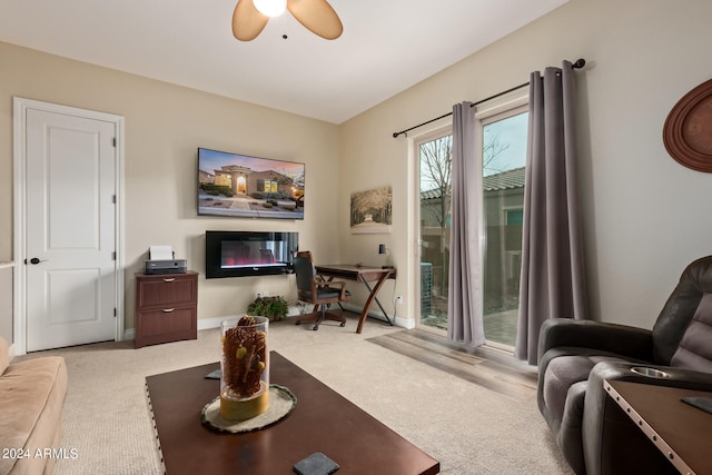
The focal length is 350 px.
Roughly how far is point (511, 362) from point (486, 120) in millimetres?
2279

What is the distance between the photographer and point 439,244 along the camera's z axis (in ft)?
13.2

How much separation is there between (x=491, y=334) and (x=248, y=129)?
12.6 ft

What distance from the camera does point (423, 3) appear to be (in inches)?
106

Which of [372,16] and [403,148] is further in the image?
[403,148]

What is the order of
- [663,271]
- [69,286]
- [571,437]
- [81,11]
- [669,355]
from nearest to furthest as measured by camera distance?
[571,437] < [669,355] < [663,271] < [81,11] < [69,286]

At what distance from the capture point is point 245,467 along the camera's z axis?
970 mm

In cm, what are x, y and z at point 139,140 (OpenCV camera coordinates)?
(-241, -108, 385)

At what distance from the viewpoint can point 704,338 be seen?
1584 millimetres

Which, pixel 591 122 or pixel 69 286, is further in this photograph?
pixel 69 286

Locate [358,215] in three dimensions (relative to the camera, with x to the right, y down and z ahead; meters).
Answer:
(0.04, -0.32, 4.98)

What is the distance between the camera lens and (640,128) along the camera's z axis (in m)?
2.30

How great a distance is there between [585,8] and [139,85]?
14.2 ft

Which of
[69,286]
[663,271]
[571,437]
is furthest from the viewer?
[69,286]

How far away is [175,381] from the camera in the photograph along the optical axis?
5.12 feet

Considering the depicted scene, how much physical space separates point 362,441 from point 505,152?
2.99 m

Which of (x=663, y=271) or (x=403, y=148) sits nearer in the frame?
(x=663, y=271)

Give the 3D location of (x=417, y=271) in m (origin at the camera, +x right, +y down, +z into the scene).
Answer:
(0.76, 0.42, 4.23)

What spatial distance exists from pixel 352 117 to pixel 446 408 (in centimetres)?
421

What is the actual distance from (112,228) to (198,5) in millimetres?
2404

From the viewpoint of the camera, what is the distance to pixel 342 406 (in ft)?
4.40

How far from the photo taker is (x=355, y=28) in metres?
3.01

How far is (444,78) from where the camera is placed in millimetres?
3730
